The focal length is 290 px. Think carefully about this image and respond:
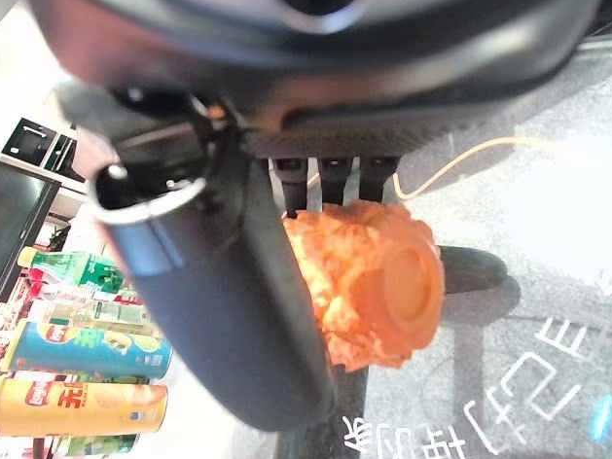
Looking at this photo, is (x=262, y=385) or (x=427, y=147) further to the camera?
(x=427, y=147)

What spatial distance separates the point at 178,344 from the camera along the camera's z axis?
0.069 meters

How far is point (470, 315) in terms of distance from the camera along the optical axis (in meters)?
0.176

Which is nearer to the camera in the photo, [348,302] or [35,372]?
[348,302]

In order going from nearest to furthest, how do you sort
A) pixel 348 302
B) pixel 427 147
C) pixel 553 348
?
pixel 348 302 → pixel 553 348 → pixel 427 147

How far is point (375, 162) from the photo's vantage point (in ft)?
0.367

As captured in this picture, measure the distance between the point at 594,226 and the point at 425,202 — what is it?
0.102 meters

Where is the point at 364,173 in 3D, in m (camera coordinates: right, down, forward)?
(0.024, -0.023, 0.121)

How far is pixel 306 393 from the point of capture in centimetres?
8.7

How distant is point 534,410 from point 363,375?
0.109 m

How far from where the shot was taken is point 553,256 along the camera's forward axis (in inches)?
6.15

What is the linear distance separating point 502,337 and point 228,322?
162mm

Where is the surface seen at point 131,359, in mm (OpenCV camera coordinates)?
(-261, 194, 430)

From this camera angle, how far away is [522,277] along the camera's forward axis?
163mm

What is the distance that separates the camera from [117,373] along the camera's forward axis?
0.424m

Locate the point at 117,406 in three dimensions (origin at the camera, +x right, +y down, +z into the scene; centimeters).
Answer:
(-25.0, 23.5, 37.7)

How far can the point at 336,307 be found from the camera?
0.371 feet

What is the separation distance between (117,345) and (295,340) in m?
0.470

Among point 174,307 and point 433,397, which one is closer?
point 174,307

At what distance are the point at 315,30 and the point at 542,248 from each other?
0.590 feet

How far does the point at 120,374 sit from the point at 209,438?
0.188 metres

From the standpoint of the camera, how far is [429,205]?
23.0cm

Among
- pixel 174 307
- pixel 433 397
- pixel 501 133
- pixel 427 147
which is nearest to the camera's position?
pixel 174 307
